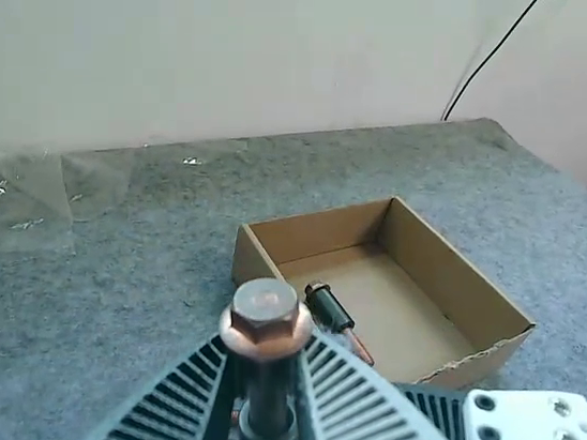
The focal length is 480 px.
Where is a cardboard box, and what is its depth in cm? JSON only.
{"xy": [435, 323], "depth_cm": 38.0}
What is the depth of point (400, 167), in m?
0.57
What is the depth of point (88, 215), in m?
0.40
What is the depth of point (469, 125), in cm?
70.6
